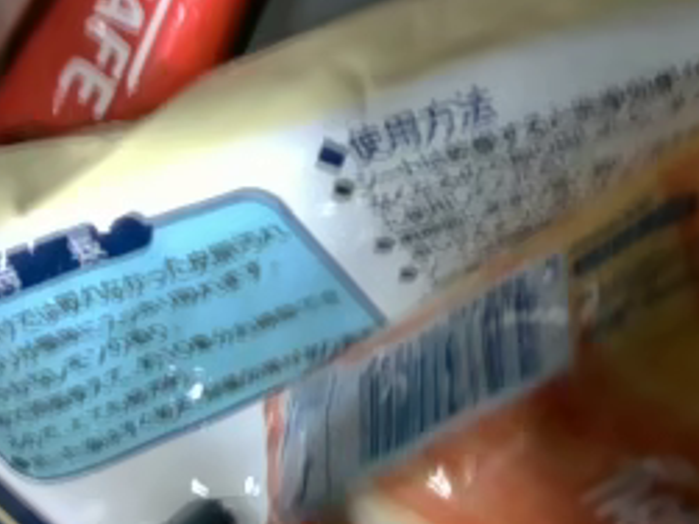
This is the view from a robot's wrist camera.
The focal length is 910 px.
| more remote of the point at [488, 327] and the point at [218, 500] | the point at [218, 500] |
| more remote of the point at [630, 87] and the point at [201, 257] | the point at [201, 257] |
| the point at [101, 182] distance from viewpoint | 101 mm |
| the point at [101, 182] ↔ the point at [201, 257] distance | 13 mm |
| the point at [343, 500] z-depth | 101 mm |
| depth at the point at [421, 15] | 92 mm |
